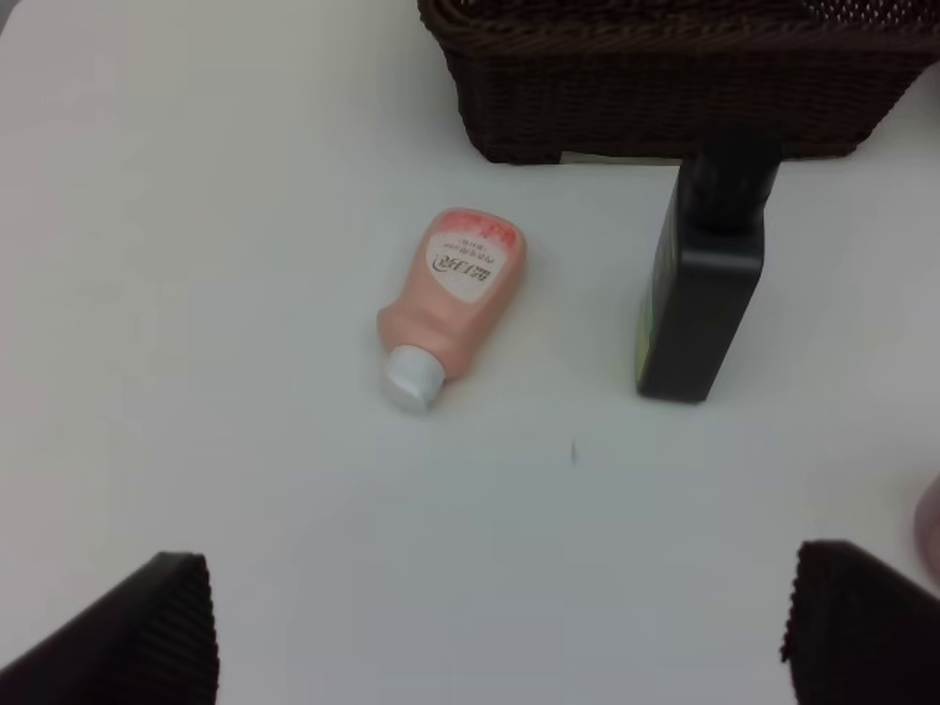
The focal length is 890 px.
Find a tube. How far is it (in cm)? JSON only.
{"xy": [448, 303], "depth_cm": 42.7}
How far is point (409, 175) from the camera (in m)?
0.519
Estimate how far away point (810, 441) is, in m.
0.425
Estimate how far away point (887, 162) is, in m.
0.540
